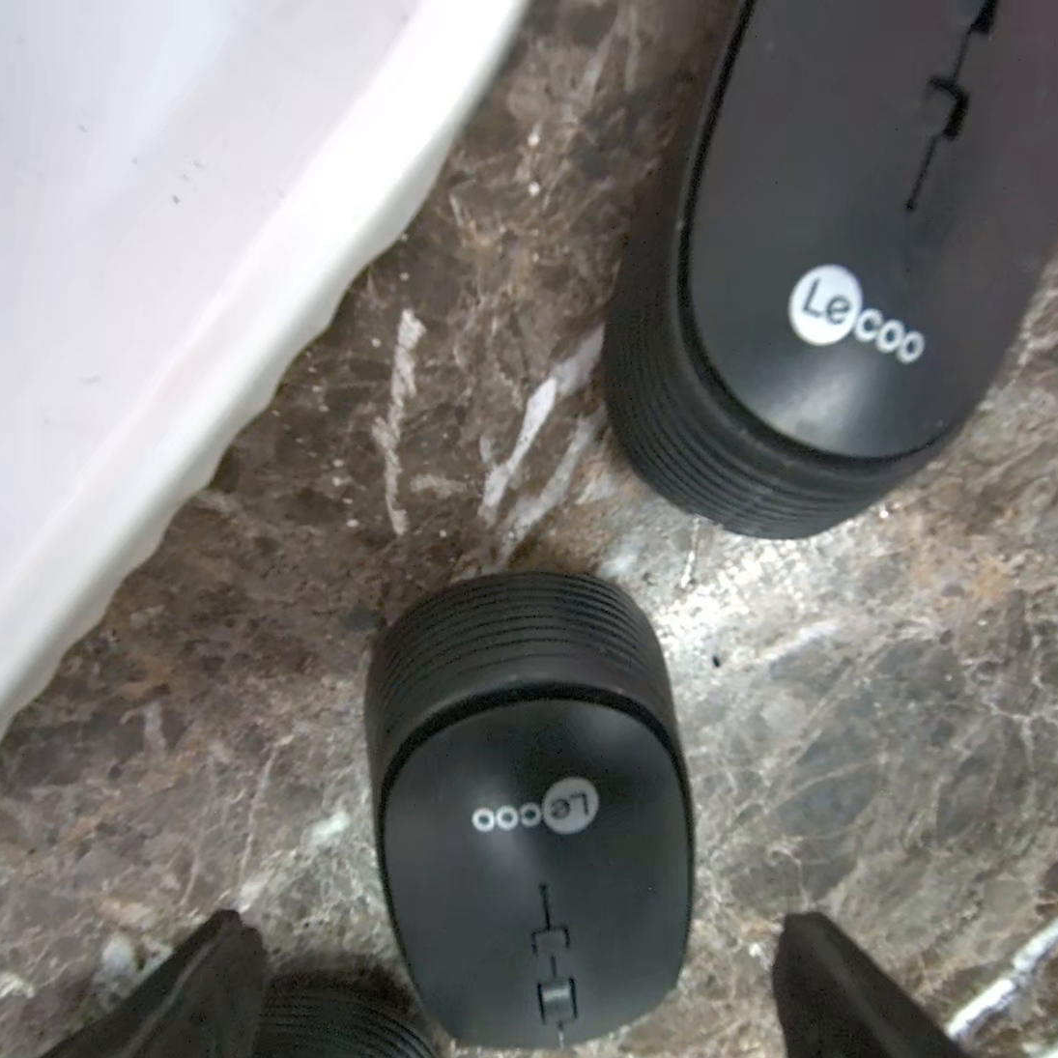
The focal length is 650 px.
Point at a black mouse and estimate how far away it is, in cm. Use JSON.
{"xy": [529, 775], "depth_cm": 10.4}
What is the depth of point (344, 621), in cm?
12.5
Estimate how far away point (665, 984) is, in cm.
12.3
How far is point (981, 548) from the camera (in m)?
0.130
